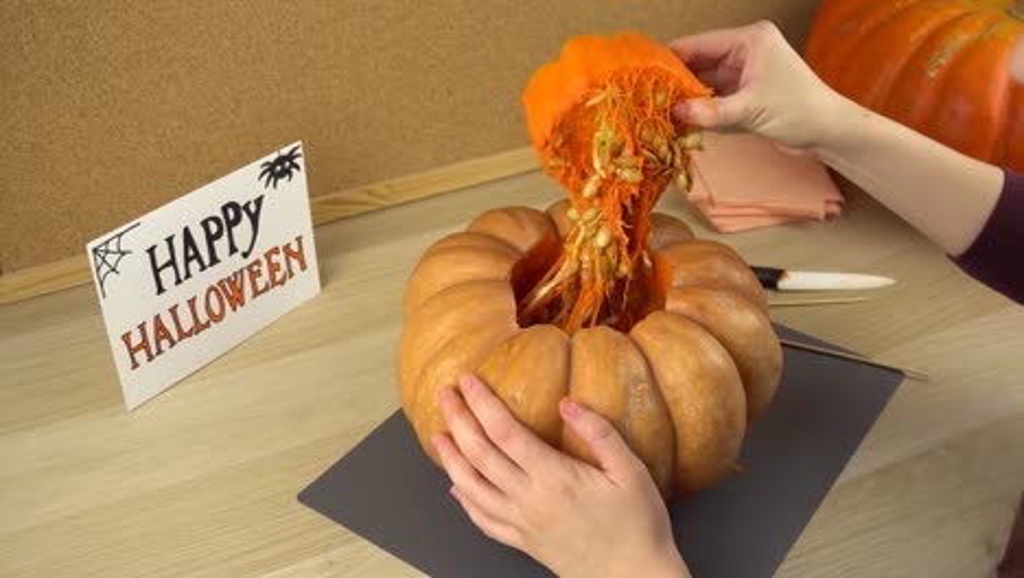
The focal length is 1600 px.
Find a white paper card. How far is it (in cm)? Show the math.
Location: (206, 272)
Edge pixels: (114, 353), (305, 182)
Span in the image = √((305 − 114)² + (353 − 182)²) = 256 px
True span ≈ 18.9 cm
Depth = focal length × true span / span in the image = 1600 × 18.9 / 256 = 118.1 cm
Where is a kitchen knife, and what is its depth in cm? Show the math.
Location: (817, 281)
Edge pixels: (755, 274), (891, 283)
Span in the image = √((891 − 755)² + (283 − 274)²) = 136 px
True span ≈ 10.9 cm
Depth = focal length × true span / span in the image = 1600 × 10.9 / 136 = 128.2 cm
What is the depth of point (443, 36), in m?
1.343
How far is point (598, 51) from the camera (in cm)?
104.0
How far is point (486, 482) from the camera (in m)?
1.018
